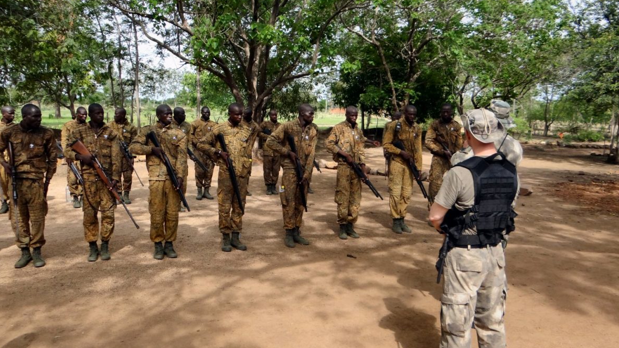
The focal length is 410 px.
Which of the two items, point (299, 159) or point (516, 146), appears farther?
point (299, 159)

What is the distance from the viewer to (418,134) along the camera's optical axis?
22.2 ft

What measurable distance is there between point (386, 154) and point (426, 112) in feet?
52.4

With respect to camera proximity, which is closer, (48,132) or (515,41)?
(48,132)

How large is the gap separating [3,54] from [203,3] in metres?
6.18

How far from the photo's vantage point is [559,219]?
24.4ft

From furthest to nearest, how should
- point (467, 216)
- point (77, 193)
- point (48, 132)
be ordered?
point (77, 193), point (48, 132), point (467, 216)

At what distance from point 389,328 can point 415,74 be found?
1317 cm

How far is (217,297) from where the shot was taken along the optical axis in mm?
4217

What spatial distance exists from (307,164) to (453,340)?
3508 millimetres

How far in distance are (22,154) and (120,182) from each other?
3.80ft

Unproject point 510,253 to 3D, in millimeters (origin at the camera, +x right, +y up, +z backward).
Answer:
(2764, -1095, -5588)

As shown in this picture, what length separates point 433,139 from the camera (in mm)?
6813

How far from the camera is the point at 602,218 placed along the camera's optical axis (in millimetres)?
7503

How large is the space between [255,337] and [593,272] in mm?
4169

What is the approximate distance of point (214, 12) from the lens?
11.1 meters

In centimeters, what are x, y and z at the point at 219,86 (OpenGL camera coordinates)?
(-420, 411, -1904)

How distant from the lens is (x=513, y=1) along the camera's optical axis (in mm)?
13718

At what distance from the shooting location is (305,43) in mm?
10577

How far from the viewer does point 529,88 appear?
17666 mm

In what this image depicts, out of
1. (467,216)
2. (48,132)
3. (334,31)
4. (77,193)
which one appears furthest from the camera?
(334,31)

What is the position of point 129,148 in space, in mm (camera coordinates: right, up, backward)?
(-2287, 323, -5176)

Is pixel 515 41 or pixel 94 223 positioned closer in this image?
pixel 94 223
